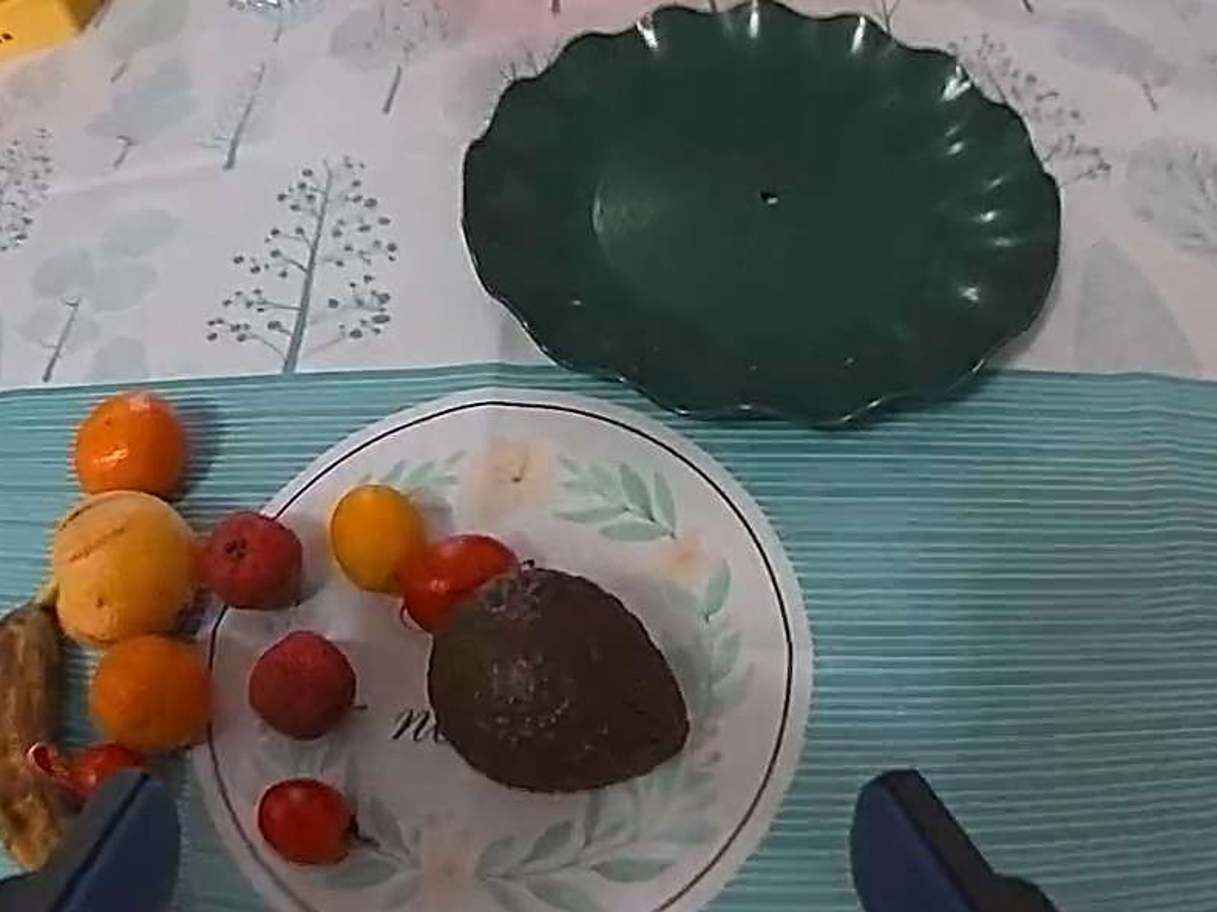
False or true: the dark green scalloped plate at (x=746, y=212) is not larger than the avocado in real life?
Options: false | true
Answer:
false
Shifting the yellow fruit at (x=121, y=560) which way, left or right in the camera view, would widen the horizontal gap between it and the avocado?
Options: left | right
Answer:
left
Would the yellow fruit at (x=121, y=560) fit inside a box that only just holds the dark green scalloped plate at (x=746, y=212)?
Options: yes | no
Answer:
yes
Which object has less sideways clearance from the picture's left border, the avocado or the yellow fruit at (x=121, y=560)?
Options: the avocado | the yellow fruit
Answer:
the yellow fruit
